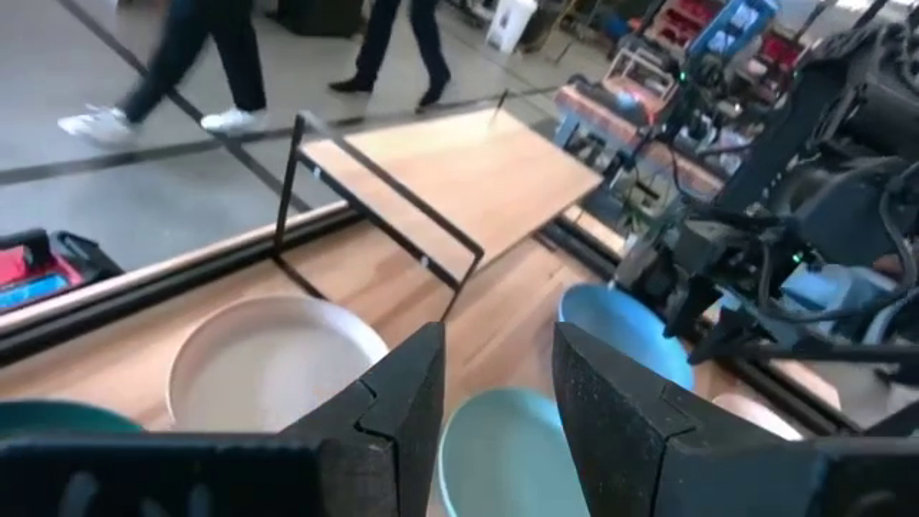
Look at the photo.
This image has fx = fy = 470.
**Question:** Turned upside down by a half turn, would the image show the beige plate at 282,349 in its left half?
[a] yes
[b] no
**Answer:** b

**Question:** Moving the dark teal plate at 30,417 away from the photo's centre by pushing: which side is the pusher on, right or left?
[a] right
[b] left
**Answer:** a

